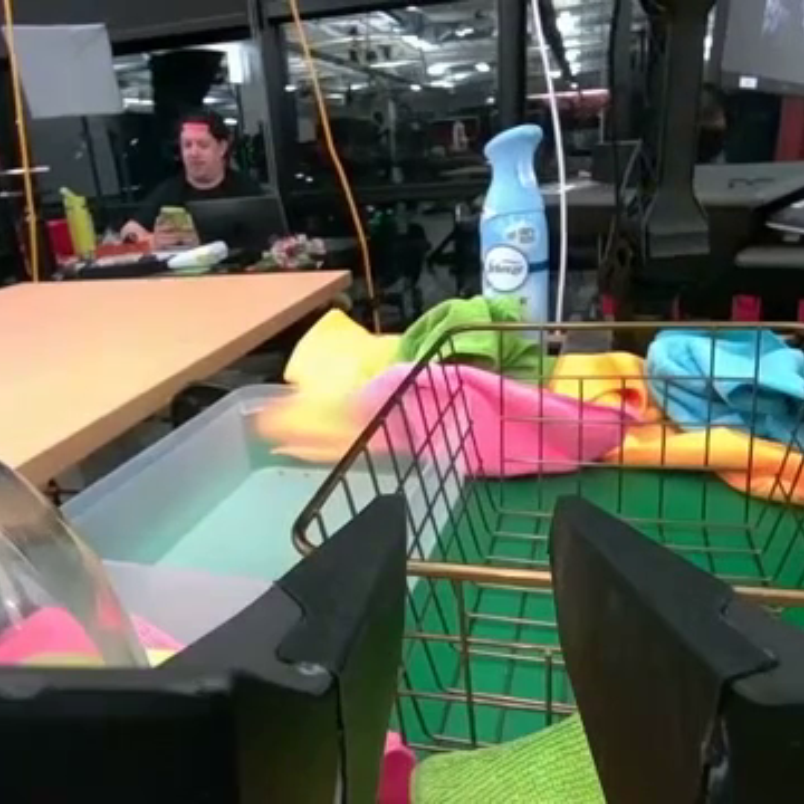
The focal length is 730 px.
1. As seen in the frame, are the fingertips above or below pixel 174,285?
The fingertips appear below pixel 174,285 in the frame.
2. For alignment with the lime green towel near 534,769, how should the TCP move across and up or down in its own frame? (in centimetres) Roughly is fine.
It's 3 centimetres right and 11 centimetres down.
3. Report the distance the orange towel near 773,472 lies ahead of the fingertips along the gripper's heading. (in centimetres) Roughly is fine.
Something like 34 centimetres.
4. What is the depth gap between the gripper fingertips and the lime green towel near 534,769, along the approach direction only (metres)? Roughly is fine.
Around 0.06 metres forward.
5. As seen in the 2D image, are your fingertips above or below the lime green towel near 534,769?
The fingertips appear above the lime green towel near 534,769 in the 2D image.
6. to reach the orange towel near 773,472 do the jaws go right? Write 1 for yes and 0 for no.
1
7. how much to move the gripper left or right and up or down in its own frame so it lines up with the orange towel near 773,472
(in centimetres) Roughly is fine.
The gripper should go 24 centimetres right and 15 centimetres down.
